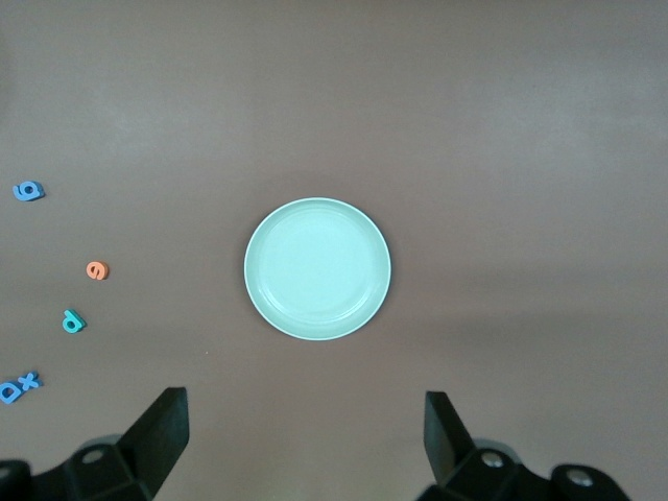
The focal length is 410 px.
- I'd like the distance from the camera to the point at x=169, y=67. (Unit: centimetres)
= 52.5
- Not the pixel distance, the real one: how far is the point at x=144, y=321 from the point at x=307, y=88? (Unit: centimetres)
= 40.2
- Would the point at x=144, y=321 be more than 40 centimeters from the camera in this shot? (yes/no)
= yes
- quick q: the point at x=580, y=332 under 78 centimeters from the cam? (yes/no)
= yes
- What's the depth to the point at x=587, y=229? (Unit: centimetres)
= 56.7
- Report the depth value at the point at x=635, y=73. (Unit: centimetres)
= 53.3
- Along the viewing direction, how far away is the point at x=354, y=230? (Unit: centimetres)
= 55.8
